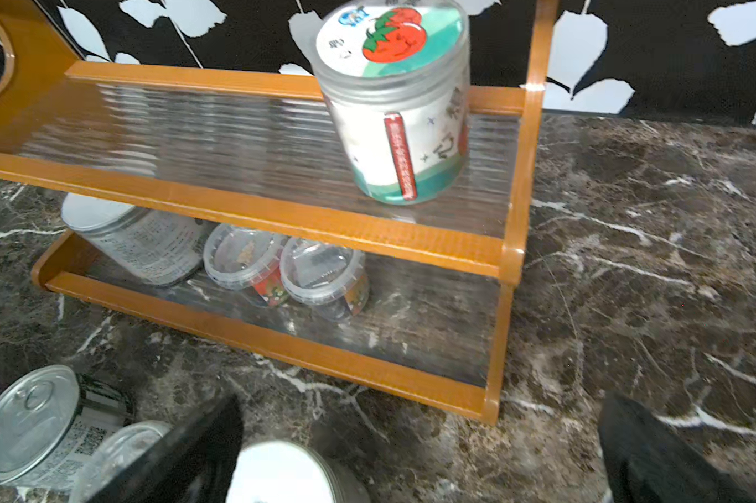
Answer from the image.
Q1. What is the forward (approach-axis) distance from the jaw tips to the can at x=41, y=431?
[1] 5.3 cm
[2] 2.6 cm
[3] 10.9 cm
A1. [3] 10.9 cm

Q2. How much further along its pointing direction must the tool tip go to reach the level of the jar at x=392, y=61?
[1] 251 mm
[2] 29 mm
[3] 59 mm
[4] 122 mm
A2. [4] 122 mm

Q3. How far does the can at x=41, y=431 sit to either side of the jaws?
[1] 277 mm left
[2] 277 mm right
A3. [1] 277 mm left

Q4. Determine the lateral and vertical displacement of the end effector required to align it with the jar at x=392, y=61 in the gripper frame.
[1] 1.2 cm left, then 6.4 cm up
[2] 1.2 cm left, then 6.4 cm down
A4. [1] 1.2 cm left, then 6.4 cm up

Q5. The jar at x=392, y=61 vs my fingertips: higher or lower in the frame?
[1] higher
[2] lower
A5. [1] higher

